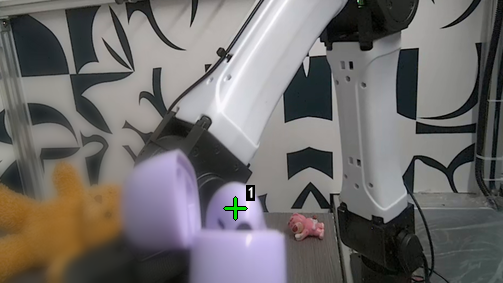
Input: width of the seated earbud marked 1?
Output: Roughly 1.1 centimetres
